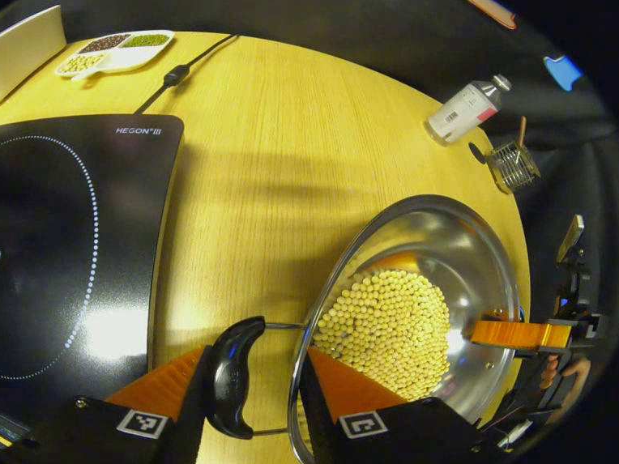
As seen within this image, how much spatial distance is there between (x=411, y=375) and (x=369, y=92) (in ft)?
1.35

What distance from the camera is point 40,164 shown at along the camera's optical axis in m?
0.10

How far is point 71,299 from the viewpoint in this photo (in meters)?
0.09

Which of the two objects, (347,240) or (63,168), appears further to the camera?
(347,240)

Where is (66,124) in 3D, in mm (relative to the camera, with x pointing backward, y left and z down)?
(-112, 172, -99)

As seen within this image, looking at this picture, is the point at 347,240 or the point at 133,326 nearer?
the point at 133,326

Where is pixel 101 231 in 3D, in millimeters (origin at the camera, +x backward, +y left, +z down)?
(-112, 116, -2)

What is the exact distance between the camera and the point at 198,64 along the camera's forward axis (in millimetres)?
243

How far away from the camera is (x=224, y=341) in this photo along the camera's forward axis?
11.0 cm

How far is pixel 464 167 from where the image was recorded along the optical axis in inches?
14.70

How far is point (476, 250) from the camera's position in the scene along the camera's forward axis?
21.1 cm

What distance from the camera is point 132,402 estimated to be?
60mm

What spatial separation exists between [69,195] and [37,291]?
7.2 cm

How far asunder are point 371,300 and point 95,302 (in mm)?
201

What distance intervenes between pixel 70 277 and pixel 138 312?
1.89 inches

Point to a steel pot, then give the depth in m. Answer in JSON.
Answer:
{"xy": [425, 230], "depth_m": 0.202}

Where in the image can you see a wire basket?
(513, 167)

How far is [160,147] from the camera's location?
143 mm

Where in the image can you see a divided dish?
(113,52)

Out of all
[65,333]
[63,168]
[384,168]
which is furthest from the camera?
[384,168]

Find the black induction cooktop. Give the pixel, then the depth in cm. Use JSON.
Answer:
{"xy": [36, 247], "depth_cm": 8.9}

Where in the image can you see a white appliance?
(0, 57)
